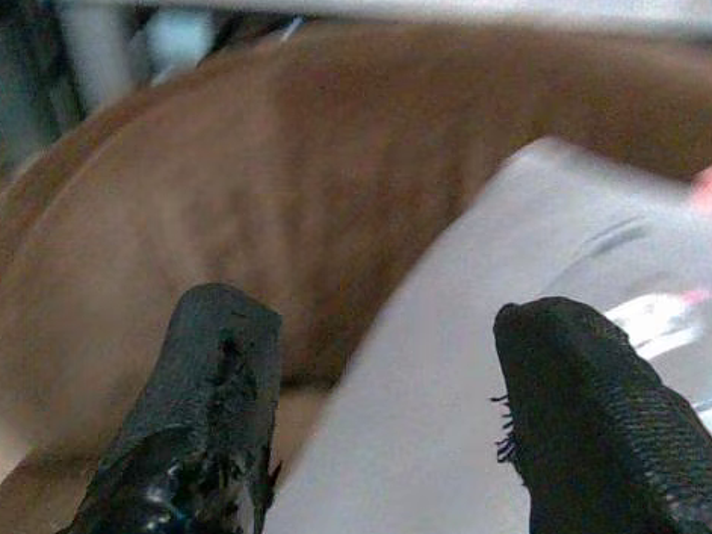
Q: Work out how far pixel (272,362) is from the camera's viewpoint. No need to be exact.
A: approximately 9 centimetres
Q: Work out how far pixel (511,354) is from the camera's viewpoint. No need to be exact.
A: approximately 10 centimetres
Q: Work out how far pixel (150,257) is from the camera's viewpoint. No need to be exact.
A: approximately 57 centimetres
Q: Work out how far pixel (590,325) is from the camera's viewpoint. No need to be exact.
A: approximately 8 centimetres
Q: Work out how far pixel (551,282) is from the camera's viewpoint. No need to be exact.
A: approximately 30 centimetres
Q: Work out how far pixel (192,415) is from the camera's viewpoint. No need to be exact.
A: approximately 6 centimetres
